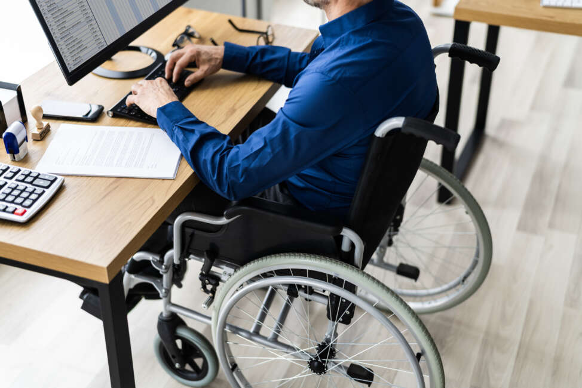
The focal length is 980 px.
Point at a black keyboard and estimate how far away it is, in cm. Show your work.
Location: (140, 113)
Edge pixels: (109, 116), (192, 73)
Size in the image = sqrt((192 - 109)**2 + (116 - 73)**2) = 93 px
Physical size ~ 21.5 cm
Depth = focal length * physical size / size in the image = 980 * 21.5 / 93 = 226.6 cm
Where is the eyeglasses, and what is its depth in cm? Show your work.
Location: (262, 34)
Edge pixels: (228, 22), (274, 39)
Size in the image = sqrt((274 - 228)**2 + (39 - 22)**2) = 49 px
Physical size ~ 13.1 cm
Depth = focal length * physical size / size in the image = 980 * 13.1 / 49 = 262.0 cm
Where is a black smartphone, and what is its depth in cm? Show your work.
Location: (71, 110)
Edge pixels: (42, 108), (101, 111)
Size in the image = sqrt((101 - 42)**2 + (111 - 108)**2) = 59 px
Physical size ~ 13.6 cm
Depth = focal length * physical size / size in the image = 980 * 13.6 / 59 = 225.9 cm
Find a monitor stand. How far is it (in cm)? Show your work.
Location: (133, 72)
Edge pixels: (93, 73), (163, 55)
Size in the image = sqrt((163 - 93)**2 + (73 - 55)**2) = 72 px
Physical size ~ 18.0 cm
Depth = focal length * physical size / size in the image = 980 * 18.0 / 72 = 245.0 cm
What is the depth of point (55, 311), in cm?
269.3
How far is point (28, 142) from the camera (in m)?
2.154
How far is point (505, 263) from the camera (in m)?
2.893
